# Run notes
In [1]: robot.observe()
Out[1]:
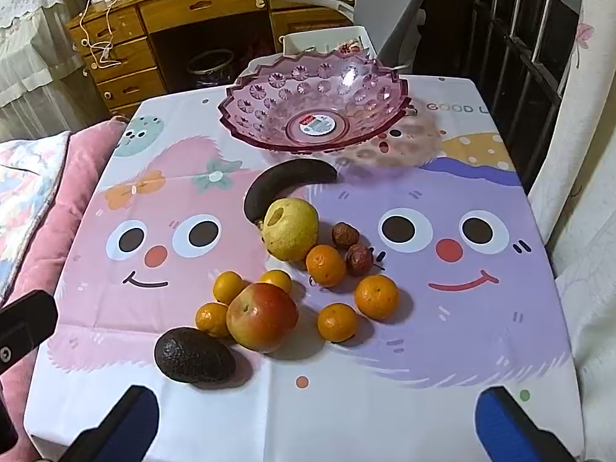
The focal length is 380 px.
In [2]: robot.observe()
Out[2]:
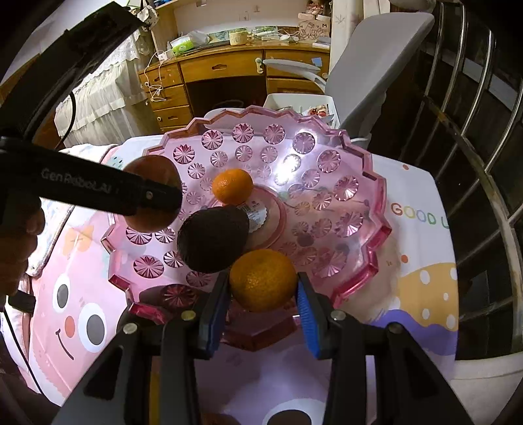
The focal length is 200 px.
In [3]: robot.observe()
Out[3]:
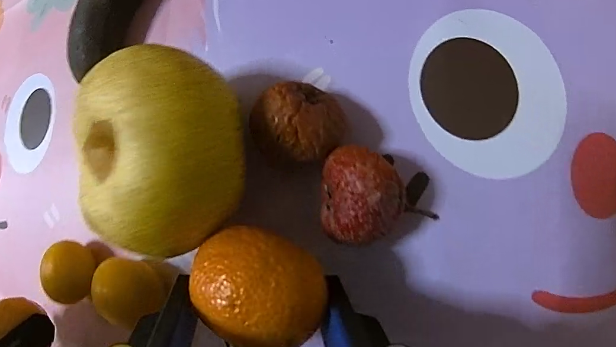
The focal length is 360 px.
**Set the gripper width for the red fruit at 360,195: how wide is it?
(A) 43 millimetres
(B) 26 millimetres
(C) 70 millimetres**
(B)

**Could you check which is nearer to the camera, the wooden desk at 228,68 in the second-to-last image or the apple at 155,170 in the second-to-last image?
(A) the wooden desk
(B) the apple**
(B)

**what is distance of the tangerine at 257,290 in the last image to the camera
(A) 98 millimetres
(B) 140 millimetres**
(A)

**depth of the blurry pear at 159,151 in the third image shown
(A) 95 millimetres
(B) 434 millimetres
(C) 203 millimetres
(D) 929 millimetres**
(A)

